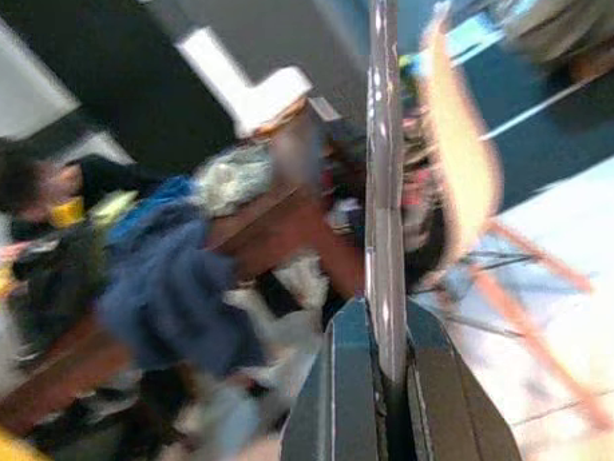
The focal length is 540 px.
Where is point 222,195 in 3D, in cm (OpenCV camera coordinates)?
(-13.0, -5.3, 84.8)

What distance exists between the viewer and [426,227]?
847 millimetres

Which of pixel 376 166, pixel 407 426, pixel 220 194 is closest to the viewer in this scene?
pixel 407 426

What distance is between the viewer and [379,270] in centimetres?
9.5

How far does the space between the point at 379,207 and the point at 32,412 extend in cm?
92.5

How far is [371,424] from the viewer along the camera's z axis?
6.8 centimetres

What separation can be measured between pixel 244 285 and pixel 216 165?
269 mm

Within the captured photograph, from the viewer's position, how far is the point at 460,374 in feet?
0.27

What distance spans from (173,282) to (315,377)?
2.301 feet

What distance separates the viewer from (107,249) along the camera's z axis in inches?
36.58

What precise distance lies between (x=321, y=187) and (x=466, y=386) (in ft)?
2.49

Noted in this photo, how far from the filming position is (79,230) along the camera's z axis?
973 mm

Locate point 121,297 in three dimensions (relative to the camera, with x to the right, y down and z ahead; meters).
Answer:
(-0.266, 0.096, 0.787)

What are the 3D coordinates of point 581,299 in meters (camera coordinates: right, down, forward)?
(0.604, 0.154, 1.163)

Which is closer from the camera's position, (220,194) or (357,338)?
(357,338)

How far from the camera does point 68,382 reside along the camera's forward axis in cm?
84.0

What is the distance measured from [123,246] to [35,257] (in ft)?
0.59

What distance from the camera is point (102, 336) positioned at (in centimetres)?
82.0

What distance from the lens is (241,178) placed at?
2.884 feet

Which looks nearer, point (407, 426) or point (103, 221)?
point (407, 426)

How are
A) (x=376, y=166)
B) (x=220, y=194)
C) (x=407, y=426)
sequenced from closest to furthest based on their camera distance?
1. (x=407, y=426)
2. (x=376, y=166)
3. (x=220, y=194)

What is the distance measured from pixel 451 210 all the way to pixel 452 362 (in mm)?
801
